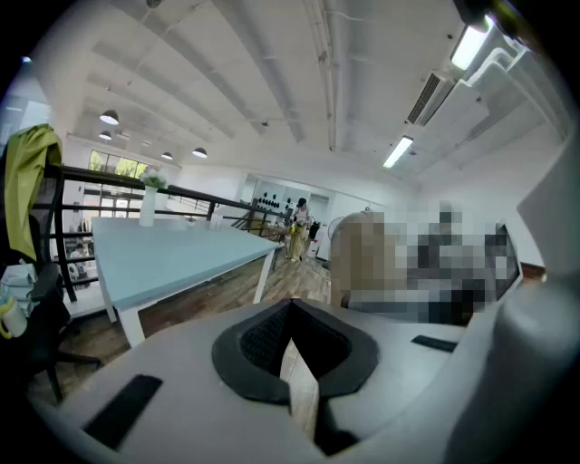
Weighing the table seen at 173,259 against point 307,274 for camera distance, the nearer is the table seen at 173,259.
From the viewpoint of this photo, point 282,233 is 2.9 metres away.
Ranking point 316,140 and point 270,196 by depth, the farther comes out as point 270,196.
